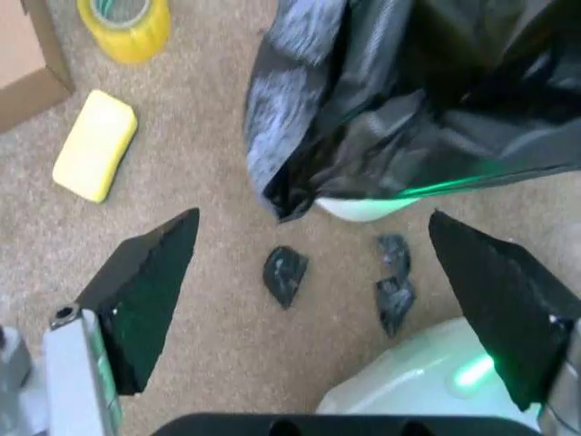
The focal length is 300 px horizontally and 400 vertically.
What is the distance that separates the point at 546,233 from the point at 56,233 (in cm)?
75.0

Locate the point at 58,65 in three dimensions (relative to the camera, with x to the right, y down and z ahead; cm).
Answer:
(-33.6, -16.7, 42.6)

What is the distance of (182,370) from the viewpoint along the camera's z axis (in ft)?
1.334

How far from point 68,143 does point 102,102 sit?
0.202 feet

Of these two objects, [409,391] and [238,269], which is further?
[238,269]

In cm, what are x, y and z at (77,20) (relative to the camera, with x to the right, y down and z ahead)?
(-33.7, -23.7, 46.6)

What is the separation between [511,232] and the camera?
0.471 m

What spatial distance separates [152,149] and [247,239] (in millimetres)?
177

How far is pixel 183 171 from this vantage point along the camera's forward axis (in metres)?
0.446

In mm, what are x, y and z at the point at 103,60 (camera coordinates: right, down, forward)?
(-292, -187, 460)

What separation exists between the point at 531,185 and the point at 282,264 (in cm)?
42.6

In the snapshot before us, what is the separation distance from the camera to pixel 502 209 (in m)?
0.477

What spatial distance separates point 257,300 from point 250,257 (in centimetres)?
4.8

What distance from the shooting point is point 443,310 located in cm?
44.6

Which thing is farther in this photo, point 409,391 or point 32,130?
point 32,130

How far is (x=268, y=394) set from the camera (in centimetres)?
41.1

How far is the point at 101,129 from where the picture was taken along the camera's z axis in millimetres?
413

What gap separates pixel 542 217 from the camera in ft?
1.572

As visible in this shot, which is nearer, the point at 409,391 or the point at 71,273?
the point at 409,391

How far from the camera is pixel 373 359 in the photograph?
0.429 meters

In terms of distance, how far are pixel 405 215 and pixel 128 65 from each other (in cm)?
47.1
